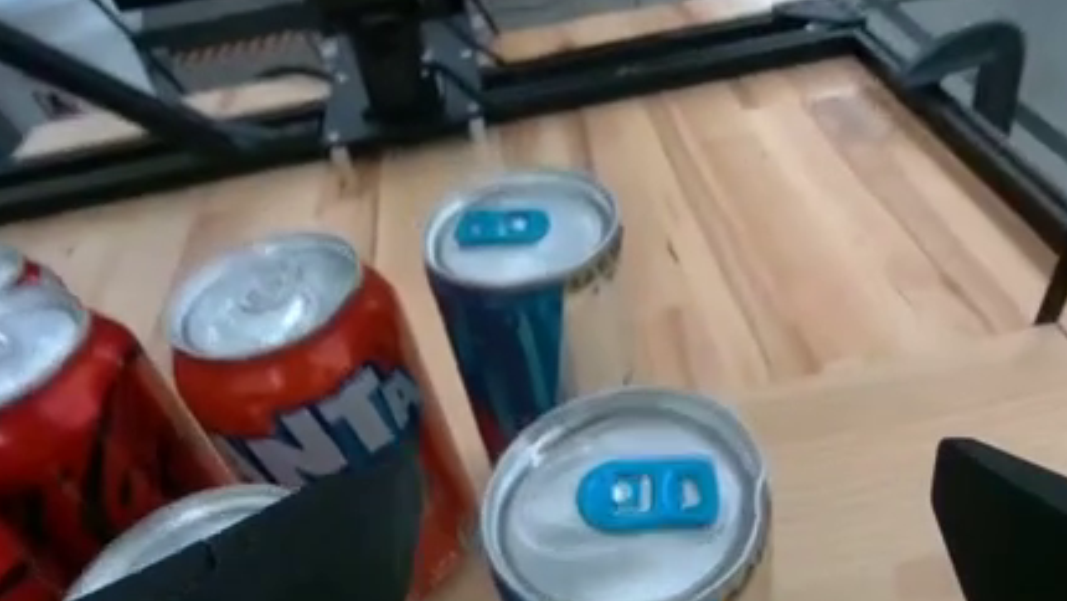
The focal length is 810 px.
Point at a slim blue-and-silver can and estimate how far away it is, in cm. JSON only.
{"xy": [624, 562], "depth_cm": 13.7}
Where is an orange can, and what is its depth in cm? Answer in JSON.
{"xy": [296, 398], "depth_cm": 21.0}
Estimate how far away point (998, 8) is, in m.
2.578
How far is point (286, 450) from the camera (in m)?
0.217
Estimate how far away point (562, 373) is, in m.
0.214
